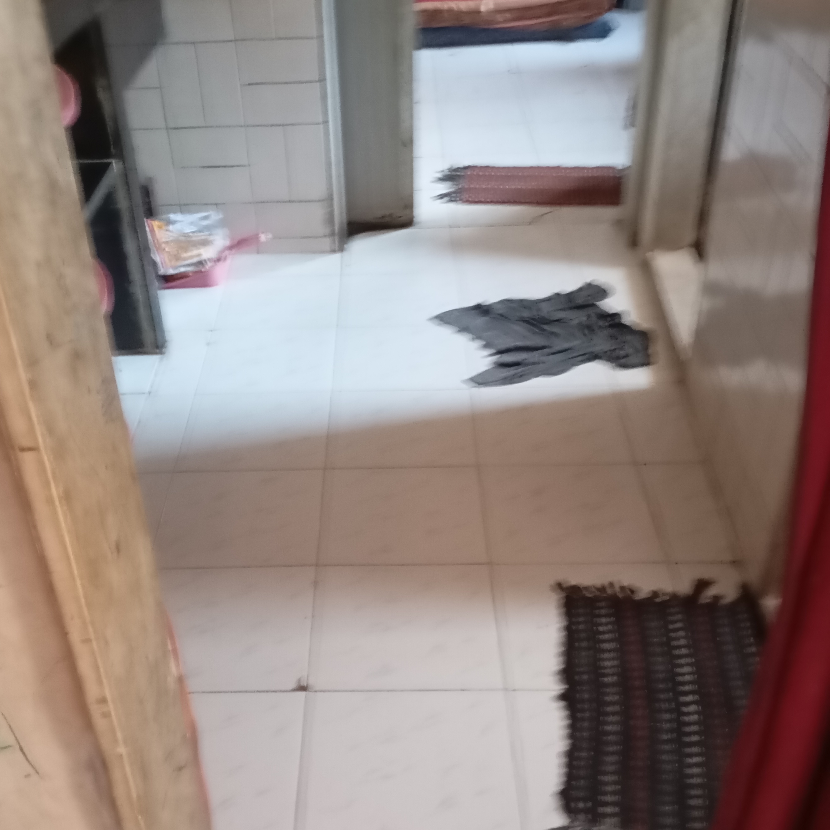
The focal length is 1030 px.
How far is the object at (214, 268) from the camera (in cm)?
277.0
